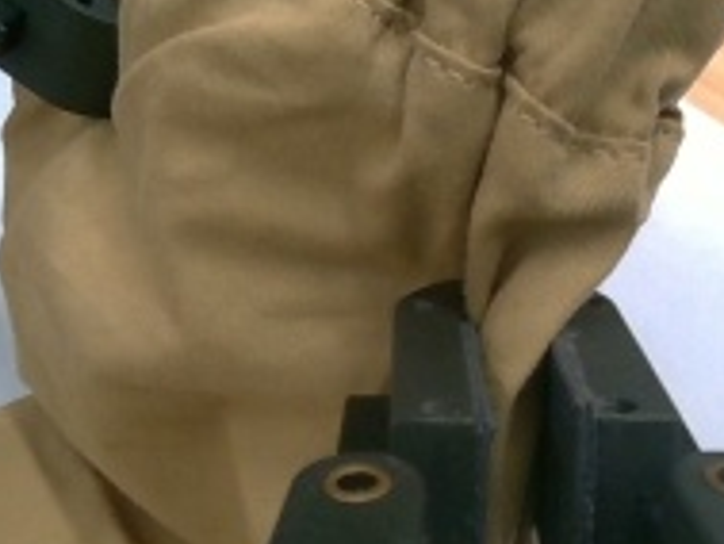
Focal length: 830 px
Query: For this image, determine the depth of the surface at 676,9. Reply in plain English.
Result: Its depth is about 0.084 metres.
Query: How long would a straight line from the surface at 243,415 to the surface at 515,132 be? Reply in plain English.
Result: 0.060 metres
Query: Am I right that the surface at 243,415 is closer to the camera than the surface at 515,132, or not? Write 1 for yes and 0 for no.
Result: 0
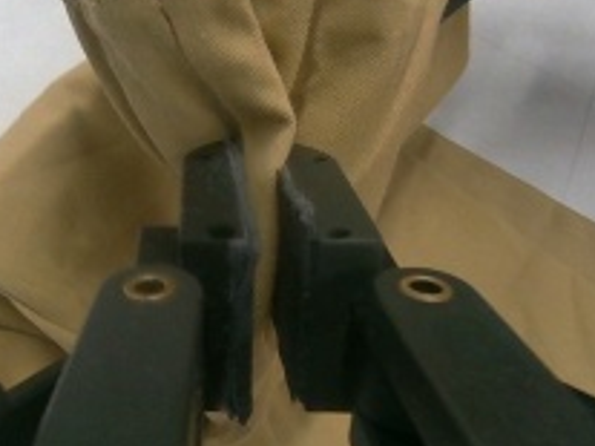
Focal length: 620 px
Query: For this image, determine the depth of the surface at 352,90. Reply in plain English.
Result: Its depth is about 0.120 metres.
Query: How long would a straight line from the surface at 352,306 to the surface at 334,10 be? Reply in plain English.
Result: 0.056 metres
Query: Am I right that the surface at 334,10 is closer to the camera than the surface at 110,378, or not? Write 1 for yes and 0 for no.
Result: 0
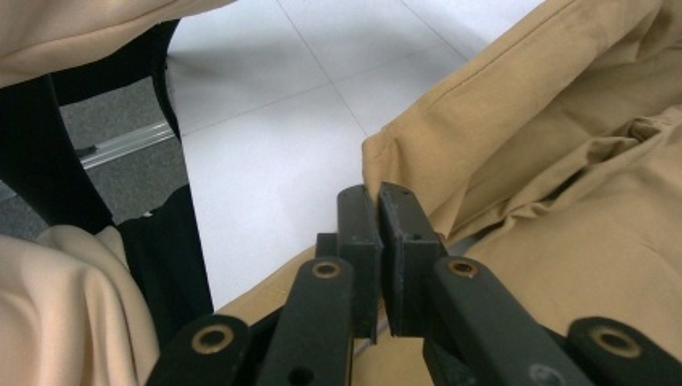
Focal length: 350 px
Query: For this image, determine the depth of the surface at 131,129. Reply in plain English.
Result: Its depth is about 1.155 metres.
Query: How long would a straight line from the surface at 36,55 to the surface at 345,63 be? Reply in plain English.
Result: 0.192 metres
Query: Am I right that the surface at 280,351 is closer to the camera than the surface at 345,63, or not? Write 1 for yes and 0 for no.
Result: 1
